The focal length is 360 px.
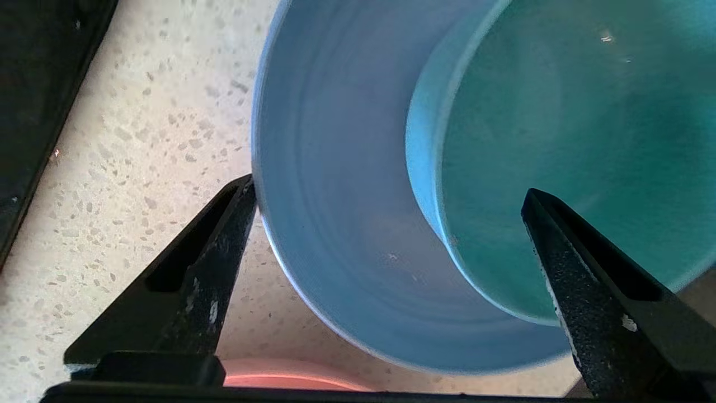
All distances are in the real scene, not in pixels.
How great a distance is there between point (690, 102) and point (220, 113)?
175 mm

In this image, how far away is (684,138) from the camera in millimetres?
138

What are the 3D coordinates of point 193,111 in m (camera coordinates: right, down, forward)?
(-0.061, -0.035, 0.132)

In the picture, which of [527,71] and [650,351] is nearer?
[650,351]

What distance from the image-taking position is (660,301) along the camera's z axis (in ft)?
0.24

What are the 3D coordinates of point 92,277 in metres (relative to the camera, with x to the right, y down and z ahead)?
(-0.108, 0.029, 0.145)

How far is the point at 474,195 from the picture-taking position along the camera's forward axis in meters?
0.15

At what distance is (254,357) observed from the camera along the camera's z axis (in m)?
0.17

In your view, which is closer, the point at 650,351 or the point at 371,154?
the point at 650,351

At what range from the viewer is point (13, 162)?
122 mm

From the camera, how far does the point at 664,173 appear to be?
14.3cm

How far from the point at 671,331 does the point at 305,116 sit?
0.383 ft

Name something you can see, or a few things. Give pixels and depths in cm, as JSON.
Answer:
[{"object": "blue plate", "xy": [330, 224], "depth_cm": 14.5}, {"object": "teal bowl", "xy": [559, 139], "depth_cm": 15.4}]

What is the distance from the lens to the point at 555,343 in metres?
0.17

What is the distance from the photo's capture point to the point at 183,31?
124mm

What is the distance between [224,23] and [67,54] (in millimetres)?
50

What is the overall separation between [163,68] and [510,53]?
0.13 meters
